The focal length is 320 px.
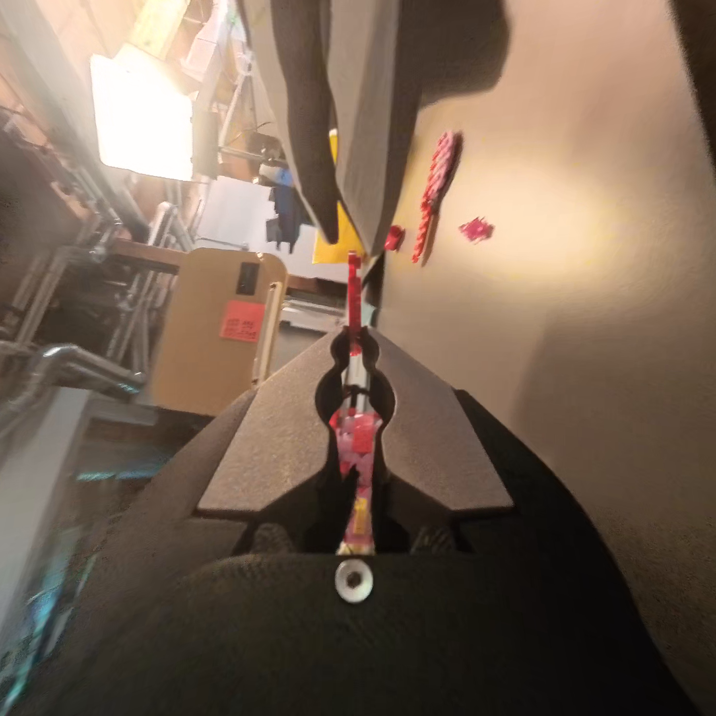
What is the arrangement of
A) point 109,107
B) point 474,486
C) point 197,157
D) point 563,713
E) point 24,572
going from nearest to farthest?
point 563,713 → point 474,486 → point 109,107 → point 197,157 → point 24,572

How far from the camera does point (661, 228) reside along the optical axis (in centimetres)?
8.0

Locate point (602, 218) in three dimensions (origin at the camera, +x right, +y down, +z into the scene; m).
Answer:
(0.074, -0.042, 0.098)

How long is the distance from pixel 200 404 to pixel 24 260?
3213 mm

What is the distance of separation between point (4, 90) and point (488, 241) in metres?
3.983

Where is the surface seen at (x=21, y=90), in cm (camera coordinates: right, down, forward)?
(-215.5, -170.6, 206.9)

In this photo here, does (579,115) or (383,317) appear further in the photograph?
(383,317)

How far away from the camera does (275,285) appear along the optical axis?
63.4cm

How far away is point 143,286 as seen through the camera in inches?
127.07

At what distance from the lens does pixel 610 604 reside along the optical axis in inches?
1.99

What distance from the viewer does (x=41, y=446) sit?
7.977 ft

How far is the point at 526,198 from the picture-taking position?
0.454 ft

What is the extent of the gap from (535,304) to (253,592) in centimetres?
12.3

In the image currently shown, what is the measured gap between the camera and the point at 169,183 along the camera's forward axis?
3.843 m

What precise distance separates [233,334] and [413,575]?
2.142 feet

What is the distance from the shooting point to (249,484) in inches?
2.69

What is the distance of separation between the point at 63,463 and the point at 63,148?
2.372 m

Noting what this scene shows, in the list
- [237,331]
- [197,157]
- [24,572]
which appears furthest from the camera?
[24,572]

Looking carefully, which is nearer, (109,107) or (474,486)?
(474,486)

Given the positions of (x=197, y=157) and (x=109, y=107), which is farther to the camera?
(x=197, y=157)

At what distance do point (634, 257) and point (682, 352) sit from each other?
30 mm

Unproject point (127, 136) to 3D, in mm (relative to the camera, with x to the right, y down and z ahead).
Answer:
(-564, -538, 788)

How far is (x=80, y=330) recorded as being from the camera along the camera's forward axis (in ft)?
10.568
